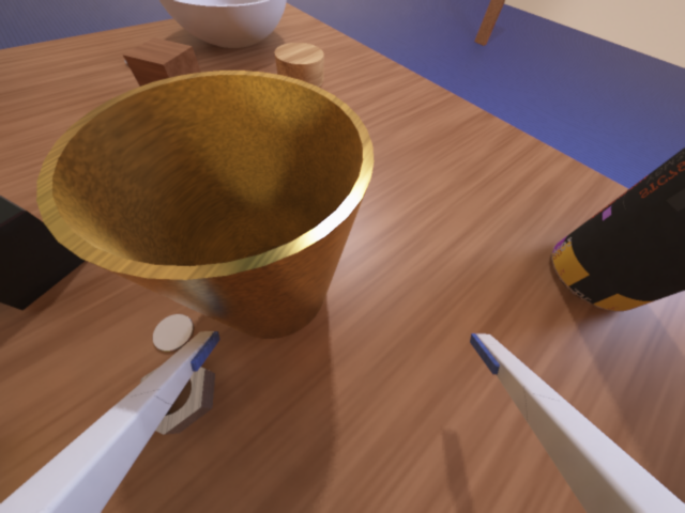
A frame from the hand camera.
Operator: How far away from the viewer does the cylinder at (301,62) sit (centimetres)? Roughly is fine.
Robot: 25 centimetres
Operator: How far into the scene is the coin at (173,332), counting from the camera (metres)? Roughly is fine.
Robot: 0.13 metres
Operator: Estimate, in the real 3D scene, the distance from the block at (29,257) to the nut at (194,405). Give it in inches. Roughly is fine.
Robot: 4 inches
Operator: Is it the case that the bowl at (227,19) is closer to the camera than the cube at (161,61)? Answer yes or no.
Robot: no
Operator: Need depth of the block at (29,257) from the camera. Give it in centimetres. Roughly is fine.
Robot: 13 centimetres
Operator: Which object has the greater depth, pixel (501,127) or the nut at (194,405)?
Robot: pixel (501,127)
